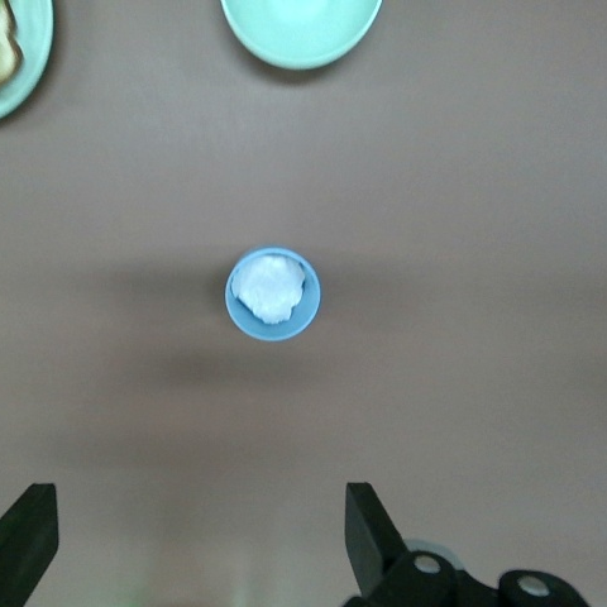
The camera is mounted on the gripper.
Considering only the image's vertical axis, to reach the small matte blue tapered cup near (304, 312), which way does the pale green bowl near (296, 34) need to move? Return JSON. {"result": "down"}
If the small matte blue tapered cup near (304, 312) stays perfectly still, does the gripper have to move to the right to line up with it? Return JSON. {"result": true}
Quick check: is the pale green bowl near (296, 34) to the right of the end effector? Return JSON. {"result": true}
